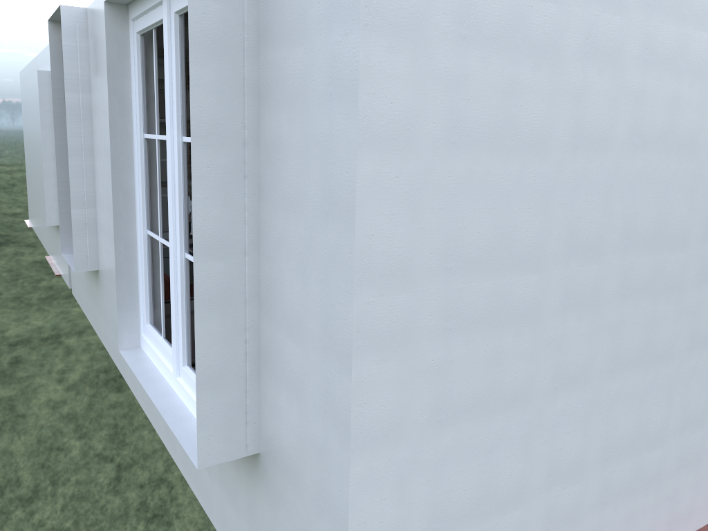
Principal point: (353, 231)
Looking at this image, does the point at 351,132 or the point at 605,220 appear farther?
the point at 605,220

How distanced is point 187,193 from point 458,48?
1545 millimetres

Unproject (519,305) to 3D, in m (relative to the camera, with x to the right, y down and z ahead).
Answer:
(0.60, 0.27, 2.20)

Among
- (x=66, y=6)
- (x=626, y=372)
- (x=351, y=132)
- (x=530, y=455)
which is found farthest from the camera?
(x=66, y=6)

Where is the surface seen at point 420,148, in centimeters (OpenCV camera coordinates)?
(20, -25, 186)

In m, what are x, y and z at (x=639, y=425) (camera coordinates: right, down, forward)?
(1.28, 0.87, 2.74)

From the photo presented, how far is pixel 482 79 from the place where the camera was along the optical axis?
1952 millimetres

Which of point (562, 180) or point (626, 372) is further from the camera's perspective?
point (626, 372)

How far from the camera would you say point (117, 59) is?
341cm

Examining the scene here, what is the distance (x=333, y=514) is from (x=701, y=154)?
7.00 feet

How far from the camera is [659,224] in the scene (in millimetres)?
2589

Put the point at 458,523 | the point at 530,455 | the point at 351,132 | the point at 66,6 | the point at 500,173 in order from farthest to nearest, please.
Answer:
the point at 66,6, the point at 530,455, the point at 458,523, the point at 500,173, the point at 351,132

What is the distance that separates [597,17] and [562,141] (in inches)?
18.1

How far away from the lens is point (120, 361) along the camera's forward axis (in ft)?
16.5

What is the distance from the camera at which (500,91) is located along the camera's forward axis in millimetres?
1998

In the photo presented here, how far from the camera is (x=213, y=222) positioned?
228 centimetres

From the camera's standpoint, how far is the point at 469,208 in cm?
200

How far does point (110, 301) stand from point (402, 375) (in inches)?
156

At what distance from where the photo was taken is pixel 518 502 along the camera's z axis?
7.76 feet

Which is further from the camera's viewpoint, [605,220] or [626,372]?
[626,372]

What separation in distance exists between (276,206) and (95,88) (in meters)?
3.70

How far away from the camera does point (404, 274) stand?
1901 millimetres

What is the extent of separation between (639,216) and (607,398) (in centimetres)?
78
